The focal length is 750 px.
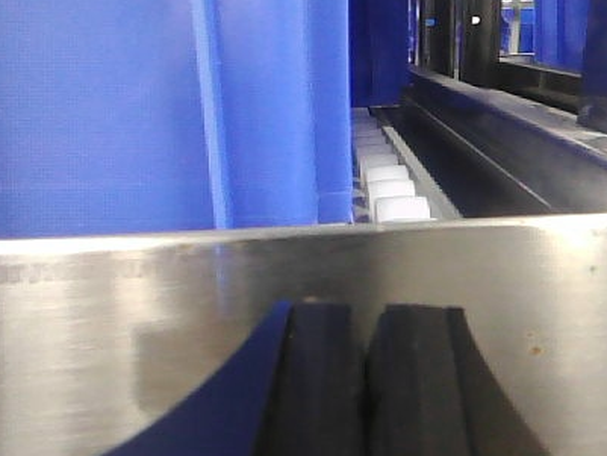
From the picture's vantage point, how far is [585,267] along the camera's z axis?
188 millimetres

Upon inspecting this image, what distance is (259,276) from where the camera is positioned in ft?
0.609

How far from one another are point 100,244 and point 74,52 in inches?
1.89

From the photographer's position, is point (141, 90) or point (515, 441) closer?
point (515, 441)

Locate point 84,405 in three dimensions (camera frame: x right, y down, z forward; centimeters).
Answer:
(-5.3, 4.3, 19.0)

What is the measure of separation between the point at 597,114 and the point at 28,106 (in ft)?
0.730

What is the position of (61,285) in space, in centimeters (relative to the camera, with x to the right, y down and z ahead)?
(-5.8, 1.4, 18.6)

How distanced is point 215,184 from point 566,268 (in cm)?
9.3

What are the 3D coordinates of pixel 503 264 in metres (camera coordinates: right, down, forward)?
(0.051, 0.009, 0.189)

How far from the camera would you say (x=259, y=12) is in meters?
0.186

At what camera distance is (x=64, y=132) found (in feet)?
0.645

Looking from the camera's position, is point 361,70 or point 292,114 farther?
point 361,70

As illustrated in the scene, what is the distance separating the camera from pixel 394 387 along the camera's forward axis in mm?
90

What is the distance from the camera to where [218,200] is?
199 mm

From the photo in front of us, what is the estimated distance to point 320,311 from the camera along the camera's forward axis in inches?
4.41

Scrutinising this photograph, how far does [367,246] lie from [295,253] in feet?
0.058

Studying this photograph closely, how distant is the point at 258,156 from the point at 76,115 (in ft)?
0.155

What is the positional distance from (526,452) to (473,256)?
0.366 ft

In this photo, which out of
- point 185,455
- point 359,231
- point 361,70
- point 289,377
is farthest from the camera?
point 361,70

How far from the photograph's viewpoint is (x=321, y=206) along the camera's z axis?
0.217 m

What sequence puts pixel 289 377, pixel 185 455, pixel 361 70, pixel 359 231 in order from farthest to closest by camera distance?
pixel 361 70
pixel 359 231
pixel 289 377
pixel 185 455

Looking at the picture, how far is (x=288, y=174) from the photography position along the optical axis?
8.06 inches
